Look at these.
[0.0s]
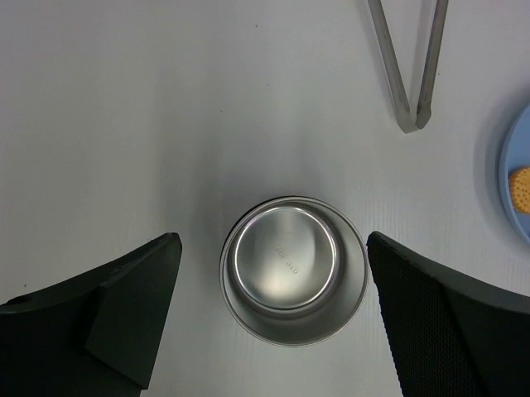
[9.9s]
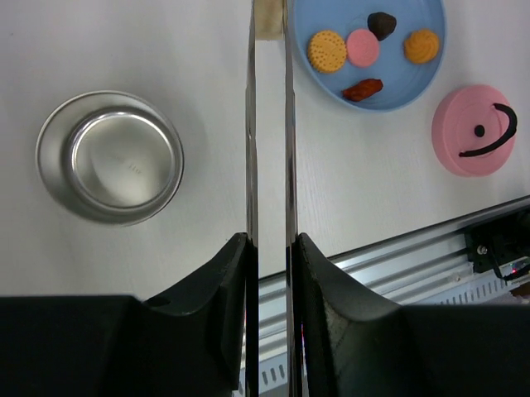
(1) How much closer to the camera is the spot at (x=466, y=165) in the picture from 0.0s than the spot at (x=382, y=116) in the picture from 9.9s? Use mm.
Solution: 77
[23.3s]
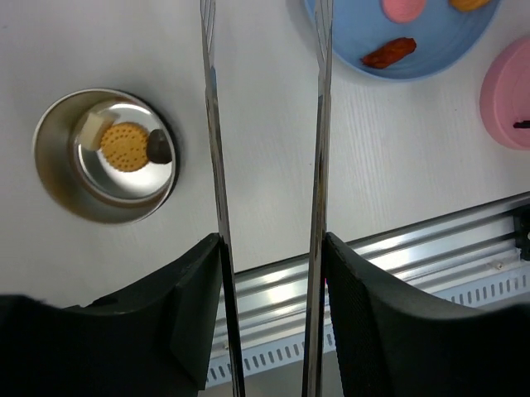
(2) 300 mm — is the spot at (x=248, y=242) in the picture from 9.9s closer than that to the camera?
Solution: Yes.
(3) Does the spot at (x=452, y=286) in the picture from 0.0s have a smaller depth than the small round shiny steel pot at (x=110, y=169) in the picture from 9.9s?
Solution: Yes.
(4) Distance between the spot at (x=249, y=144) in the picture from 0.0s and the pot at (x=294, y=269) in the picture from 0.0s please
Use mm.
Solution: 128
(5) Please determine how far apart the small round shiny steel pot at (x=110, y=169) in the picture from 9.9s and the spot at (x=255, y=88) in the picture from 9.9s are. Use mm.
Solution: 179
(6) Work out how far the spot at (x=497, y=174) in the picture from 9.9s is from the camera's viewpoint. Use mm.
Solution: 463
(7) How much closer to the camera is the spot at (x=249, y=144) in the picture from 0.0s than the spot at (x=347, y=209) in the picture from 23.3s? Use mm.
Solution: 55
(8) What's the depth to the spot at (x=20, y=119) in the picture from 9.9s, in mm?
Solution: 311
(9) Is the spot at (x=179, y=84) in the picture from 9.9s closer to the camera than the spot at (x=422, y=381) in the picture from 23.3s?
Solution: No.
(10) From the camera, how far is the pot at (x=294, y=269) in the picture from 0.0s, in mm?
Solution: 312
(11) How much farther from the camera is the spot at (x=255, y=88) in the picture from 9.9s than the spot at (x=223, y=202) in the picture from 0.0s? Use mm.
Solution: 53
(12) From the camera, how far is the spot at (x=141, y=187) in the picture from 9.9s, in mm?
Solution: 338
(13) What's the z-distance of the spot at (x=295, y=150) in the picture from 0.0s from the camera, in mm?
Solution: 319
